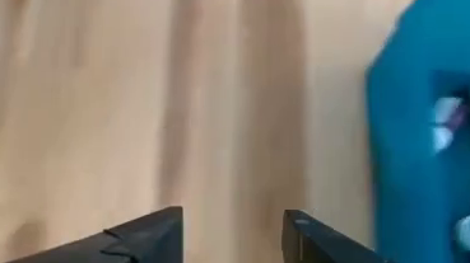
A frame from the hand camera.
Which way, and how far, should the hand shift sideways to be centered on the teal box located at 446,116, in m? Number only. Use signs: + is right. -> 0.138
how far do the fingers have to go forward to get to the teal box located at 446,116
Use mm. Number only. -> 144
